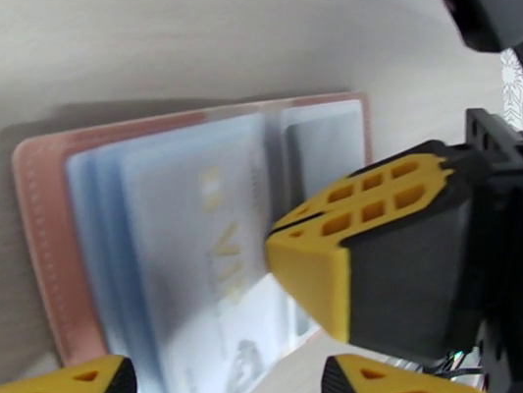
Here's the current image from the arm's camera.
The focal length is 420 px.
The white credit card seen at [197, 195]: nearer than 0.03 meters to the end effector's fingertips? no
